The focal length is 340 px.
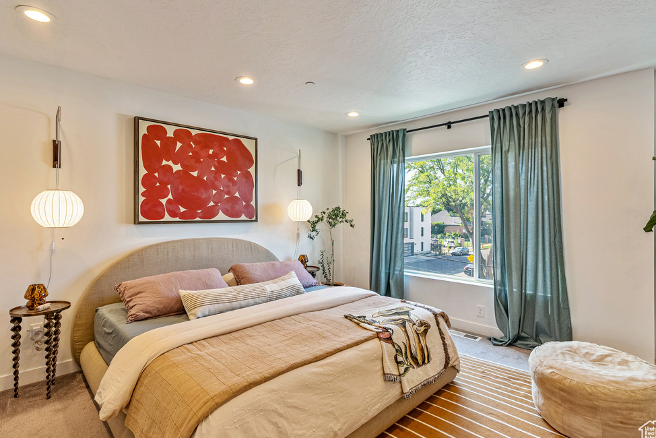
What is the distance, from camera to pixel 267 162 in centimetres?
403

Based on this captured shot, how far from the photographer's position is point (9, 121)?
8.12ft

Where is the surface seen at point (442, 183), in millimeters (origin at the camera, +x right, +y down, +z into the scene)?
(1379, -425, 4099)

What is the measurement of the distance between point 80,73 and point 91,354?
225 cm

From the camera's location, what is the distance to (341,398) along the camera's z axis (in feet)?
5.74

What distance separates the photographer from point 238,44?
2298mm

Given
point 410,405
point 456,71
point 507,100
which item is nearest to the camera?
point 410,405

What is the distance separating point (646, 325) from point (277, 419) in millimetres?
3024

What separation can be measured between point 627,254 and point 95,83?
4641 millimetres

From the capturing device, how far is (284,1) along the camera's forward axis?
1850 millimetres

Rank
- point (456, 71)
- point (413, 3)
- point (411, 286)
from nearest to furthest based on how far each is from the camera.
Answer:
1. point (413, 3)
2. point (456, 71)
3. point (411, 286)

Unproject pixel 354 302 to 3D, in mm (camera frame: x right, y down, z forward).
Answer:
(222, 706, 2857)

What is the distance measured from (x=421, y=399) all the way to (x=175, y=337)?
64.6 inches

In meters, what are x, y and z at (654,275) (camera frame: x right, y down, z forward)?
(2.63, 0.45, 2.77)

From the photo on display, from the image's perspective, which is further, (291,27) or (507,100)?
(507,100)

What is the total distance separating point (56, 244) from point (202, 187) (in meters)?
1.27

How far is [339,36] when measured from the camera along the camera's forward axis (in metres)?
2.20

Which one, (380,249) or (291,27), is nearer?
(291,27)

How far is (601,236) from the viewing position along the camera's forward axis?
2.93m

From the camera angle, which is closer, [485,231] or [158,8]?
[158,8]

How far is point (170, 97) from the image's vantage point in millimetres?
3275

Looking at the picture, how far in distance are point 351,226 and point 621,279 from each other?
2834mm

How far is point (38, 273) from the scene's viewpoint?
259cm
